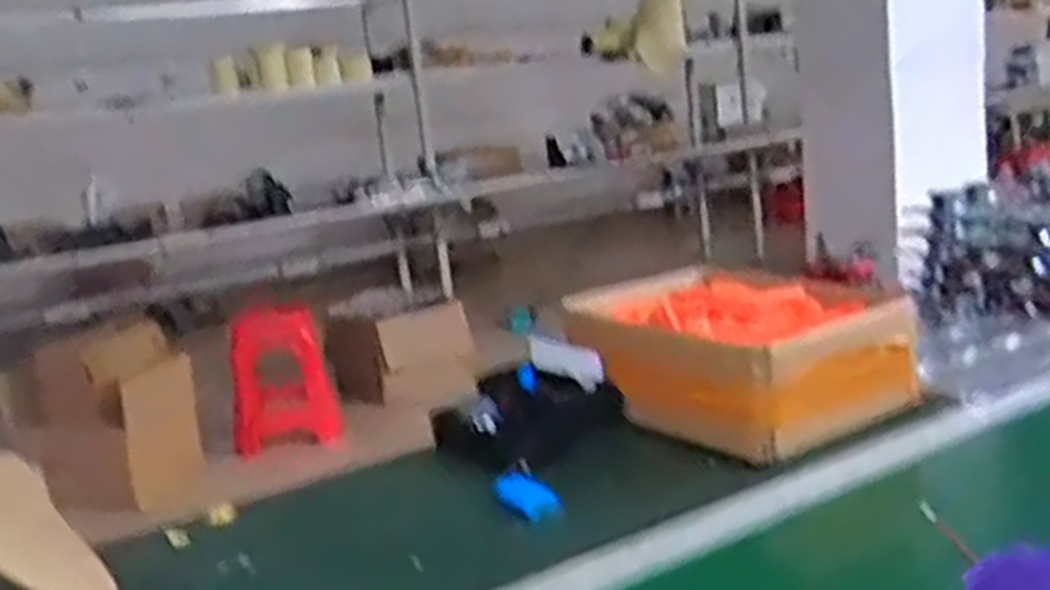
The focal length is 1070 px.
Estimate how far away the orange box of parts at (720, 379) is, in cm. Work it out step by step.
Edge pixels: (563, 331), (916, 365)
Real span: about 43.7 cm
Span in pixels = sqrt((916 - 563)^2 + (365 - 331)^2) = 355 px
Depth = focal length * real span / span in pixels = 1070 * 43.7 / 355 = 131.7 cm
